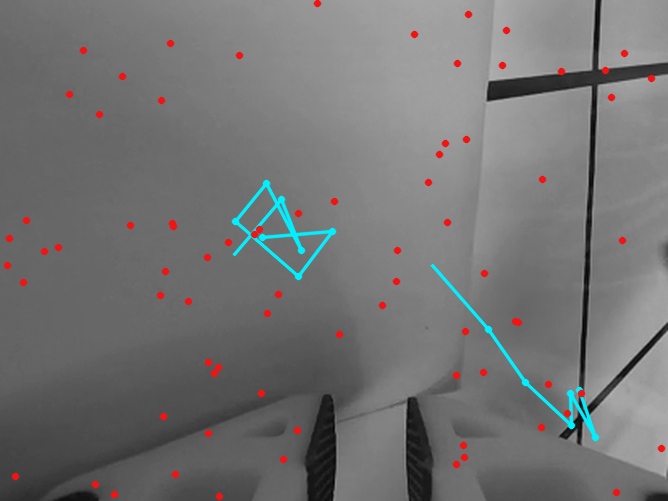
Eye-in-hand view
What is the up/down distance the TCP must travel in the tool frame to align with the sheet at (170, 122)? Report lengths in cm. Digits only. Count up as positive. +4.6
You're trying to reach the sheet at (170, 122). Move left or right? left
